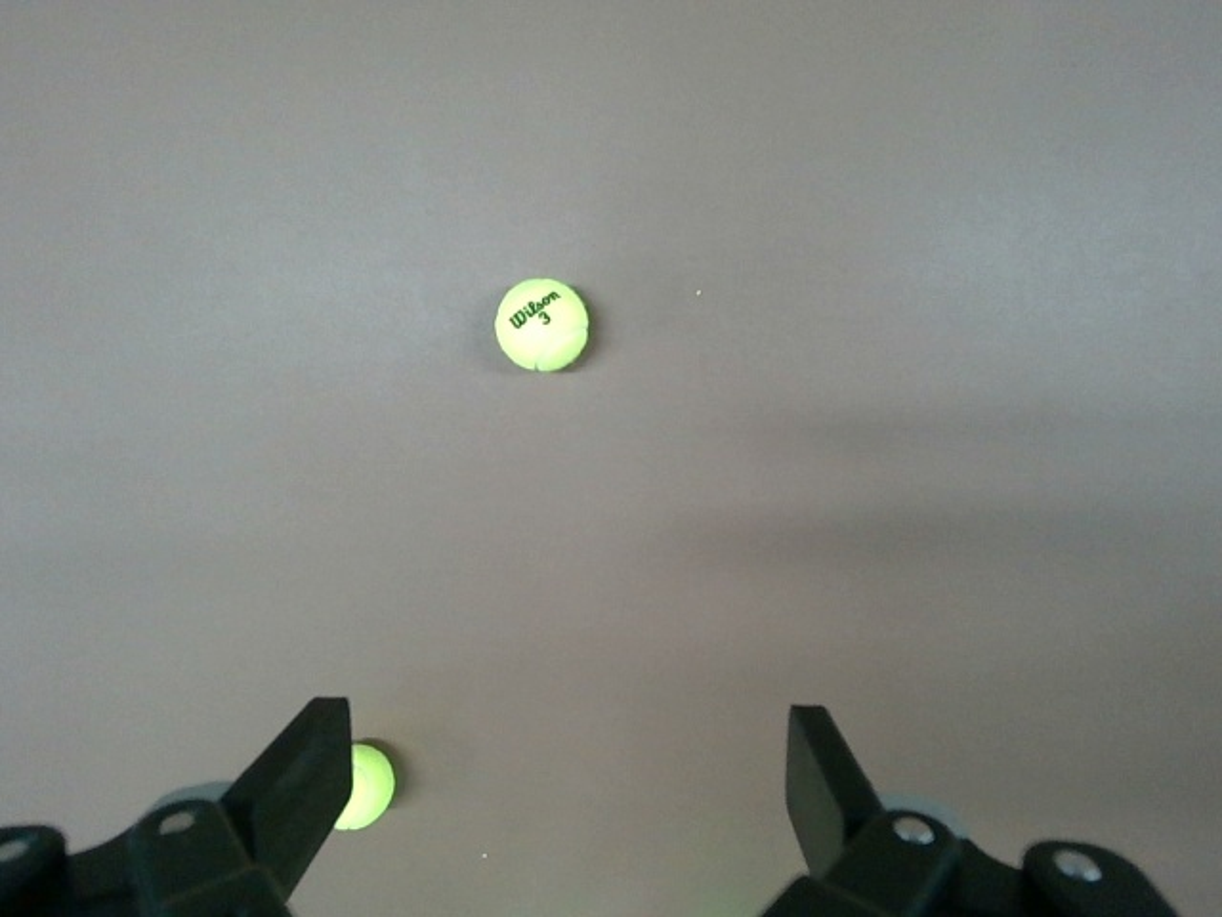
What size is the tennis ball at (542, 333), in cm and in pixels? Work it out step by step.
Actual span ≈ 6.6 cm
Edges: (542, 279), (542, 371)
Span in the image = 371 - 279 = 92 px
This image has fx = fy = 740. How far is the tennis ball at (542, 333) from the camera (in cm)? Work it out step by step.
Depth = focal length * actual span / span in the image = 740 * 6.6 / 92 = 53.1 cm
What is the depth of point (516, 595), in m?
0.62
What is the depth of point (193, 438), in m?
0.61
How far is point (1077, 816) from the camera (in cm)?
64.4
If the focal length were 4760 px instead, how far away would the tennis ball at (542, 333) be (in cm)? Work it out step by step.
Depth = focal length * actual span / span in the image = 4760 * 6.6 / 92 = 341.5 cm
